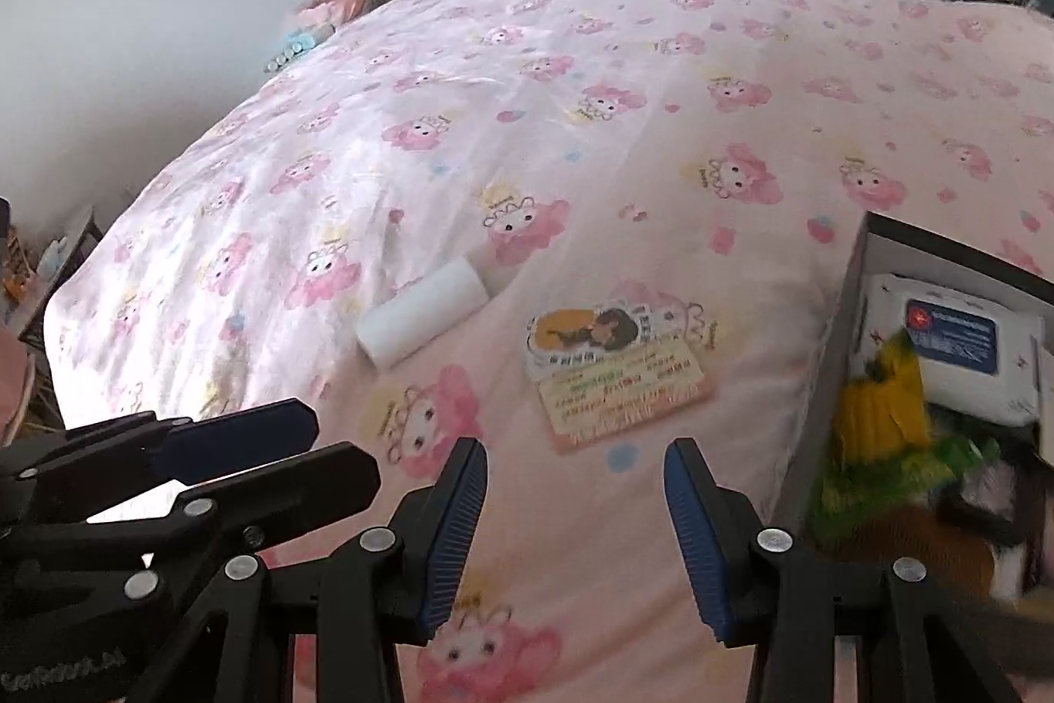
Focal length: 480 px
If the gripper were lined up over the white paper roll but meant to reach the card located at (638, 383), which way should it shift in the image, right or left?
(A) left (B) right
B
Which direction, right or left from the camera's perspective, does the white paper roll travel if someone pushes it directly away from the card located at (638, 383)?
(A) left (B) right
A
